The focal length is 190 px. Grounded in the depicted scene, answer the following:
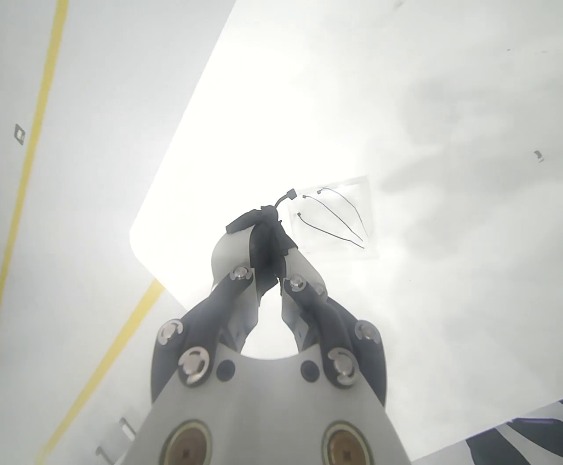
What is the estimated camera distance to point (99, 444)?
6.624 feet

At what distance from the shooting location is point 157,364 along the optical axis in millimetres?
63

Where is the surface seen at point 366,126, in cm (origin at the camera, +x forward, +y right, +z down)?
(23.8, 11.6, -12.6)

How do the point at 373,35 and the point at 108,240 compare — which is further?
the point at 108,240

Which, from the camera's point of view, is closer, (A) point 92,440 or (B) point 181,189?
(B) point 181,189

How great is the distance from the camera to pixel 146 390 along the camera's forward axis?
63.93 inches

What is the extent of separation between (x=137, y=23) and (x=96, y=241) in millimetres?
1424

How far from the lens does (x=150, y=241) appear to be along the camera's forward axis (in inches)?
15.54

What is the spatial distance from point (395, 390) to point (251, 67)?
0.496 m

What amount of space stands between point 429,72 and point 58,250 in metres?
2.512

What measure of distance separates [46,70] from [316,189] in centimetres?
220.2

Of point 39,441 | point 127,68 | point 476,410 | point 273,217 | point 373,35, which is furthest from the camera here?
point 39,441

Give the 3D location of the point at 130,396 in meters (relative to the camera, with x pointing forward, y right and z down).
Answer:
(1.710, -1.224, 1.441)

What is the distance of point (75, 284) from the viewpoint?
5.547ft

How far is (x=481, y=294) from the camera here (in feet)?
0.744

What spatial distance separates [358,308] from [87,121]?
190.5cm

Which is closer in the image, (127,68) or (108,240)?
(127,68)

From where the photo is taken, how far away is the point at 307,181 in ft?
0.889

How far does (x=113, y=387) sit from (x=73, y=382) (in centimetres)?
63.7

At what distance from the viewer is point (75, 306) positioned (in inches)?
68.86

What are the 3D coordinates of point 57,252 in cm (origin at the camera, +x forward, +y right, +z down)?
(169.9, -184.4, 18.6)

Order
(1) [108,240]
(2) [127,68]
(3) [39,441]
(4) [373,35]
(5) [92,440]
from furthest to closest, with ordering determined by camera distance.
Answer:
(3) [39,441] → (5) [92,440] → (1) [108,240] → (2) [127,68] → (4) [373,35]

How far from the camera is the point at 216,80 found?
0.293m
